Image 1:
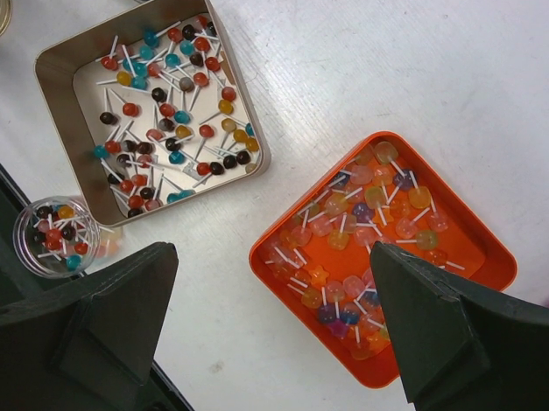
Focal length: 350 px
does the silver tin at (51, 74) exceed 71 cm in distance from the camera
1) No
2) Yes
1

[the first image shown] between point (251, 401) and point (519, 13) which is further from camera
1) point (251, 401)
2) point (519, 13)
1

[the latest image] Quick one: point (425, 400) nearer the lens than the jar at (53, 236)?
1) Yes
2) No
1

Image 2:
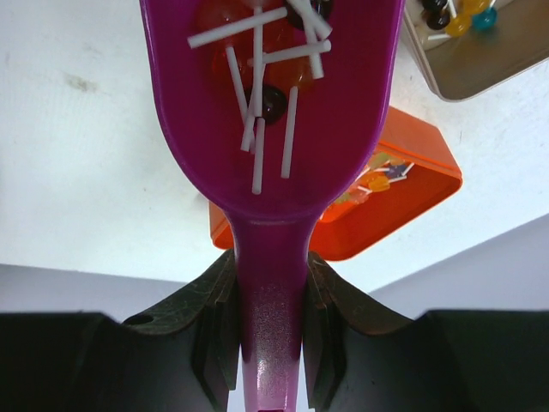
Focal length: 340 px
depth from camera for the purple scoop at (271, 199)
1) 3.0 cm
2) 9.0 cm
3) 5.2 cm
2

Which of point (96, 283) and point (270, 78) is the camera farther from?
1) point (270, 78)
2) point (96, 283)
2

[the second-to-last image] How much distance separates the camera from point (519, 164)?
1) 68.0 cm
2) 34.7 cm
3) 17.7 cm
2

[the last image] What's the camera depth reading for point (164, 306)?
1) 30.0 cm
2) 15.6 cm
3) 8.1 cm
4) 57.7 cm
3

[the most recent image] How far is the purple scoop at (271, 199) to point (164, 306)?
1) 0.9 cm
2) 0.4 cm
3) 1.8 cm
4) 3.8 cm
4

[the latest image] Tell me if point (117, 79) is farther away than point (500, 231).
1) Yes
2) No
2

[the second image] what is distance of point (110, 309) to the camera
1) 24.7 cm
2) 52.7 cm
2

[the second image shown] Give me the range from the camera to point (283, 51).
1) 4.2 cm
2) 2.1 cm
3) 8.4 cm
3

